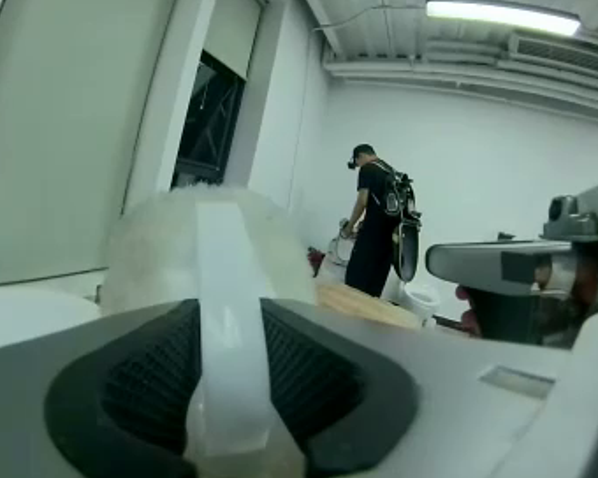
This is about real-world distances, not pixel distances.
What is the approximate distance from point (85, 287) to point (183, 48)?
1.303 meters

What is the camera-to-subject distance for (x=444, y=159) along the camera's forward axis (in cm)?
293.7

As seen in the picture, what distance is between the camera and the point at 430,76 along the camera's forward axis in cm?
251.0

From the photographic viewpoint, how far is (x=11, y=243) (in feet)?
2.238

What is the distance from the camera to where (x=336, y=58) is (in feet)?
9.276

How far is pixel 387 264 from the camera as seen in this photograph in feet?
8.231

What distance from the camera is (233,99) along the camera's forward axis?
6.187ft

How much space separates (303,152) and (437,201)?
1636 mm

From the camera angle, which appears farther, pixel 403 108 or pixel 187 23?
pixel 403 108

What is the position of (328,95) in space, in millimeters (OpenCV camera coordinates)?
(444, -1822, 3154)

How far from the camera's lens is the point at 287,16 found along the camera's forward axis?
1.772 m

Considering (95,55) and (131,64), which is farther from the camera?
(131,64)

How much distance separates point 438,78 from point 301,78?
1549 mm

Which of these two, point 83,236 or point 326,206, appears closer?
point 83,236

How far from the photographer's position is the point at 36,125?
629mm

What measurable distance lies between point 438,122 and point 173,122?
301.9 cm

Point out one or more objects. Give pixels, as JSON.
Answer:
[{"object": "flat white handle", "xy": [222, 255]}]

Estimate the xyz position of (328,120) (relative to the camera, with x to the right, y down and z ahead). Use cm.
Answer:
(41.7, -148.5, 319.9)
